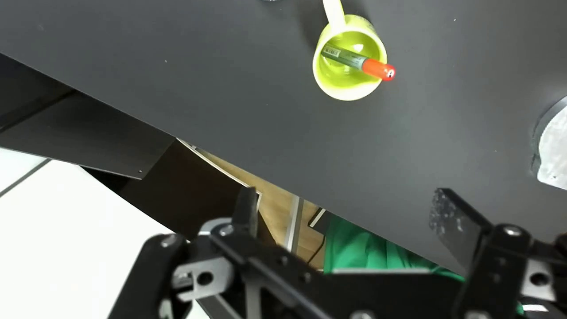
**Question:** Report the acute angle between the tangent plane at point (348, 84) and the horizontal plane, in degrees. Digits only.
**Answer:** 90

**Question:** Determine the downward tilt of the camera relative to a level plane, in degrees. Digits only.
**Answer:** 55

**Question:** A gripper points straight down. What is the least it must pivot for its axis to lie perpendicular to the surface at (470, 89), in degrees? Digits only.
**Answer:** 0

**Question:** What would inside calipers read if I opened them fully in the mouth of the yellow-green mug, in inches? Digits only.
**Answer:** 3.2

